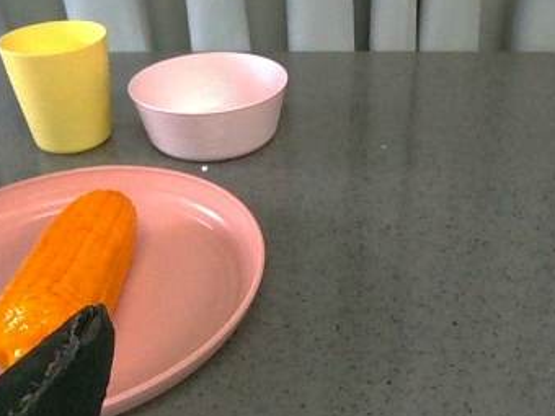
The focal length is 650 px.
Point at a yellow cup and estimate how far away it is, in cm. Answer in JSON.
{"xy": [57, 59], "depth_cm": 44.7}
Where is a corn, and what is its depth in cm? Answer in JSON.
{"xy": [79, 263], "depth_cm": 30.2}
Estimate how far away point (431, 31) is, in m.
0.693
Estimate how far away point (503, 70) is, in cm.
64.3
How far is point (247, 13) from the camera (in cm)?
70.3
